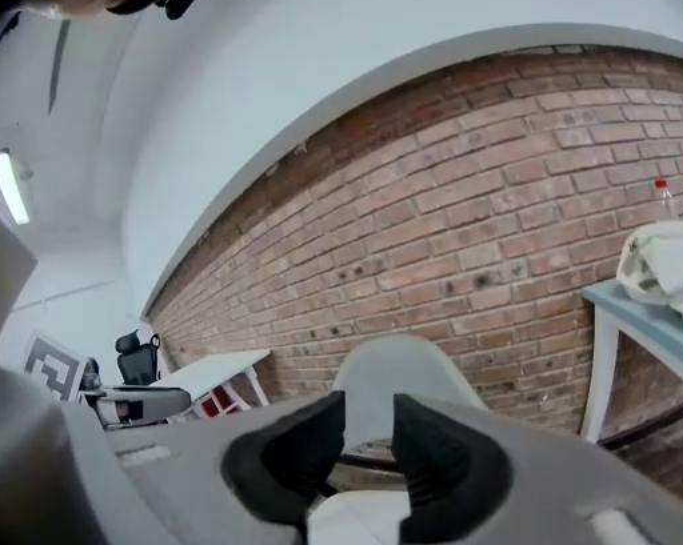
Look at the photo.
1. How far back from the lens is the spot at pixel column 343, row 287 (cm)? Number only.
67.3
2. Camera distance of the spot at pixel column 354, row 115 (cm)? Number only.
56.5
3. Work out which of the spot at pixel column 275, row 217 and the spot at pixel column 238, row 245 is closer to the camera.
spot at pixel column 275, row 217
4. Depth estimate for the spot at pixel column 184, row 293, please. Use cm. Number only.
137.6
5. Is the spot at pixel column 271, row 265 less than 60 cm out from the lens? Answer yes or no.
no
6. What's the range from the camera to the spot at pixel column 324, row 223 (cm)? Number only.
67.4
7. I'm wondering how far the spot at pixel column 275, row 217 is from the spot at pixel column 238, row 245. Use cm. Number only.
28.6
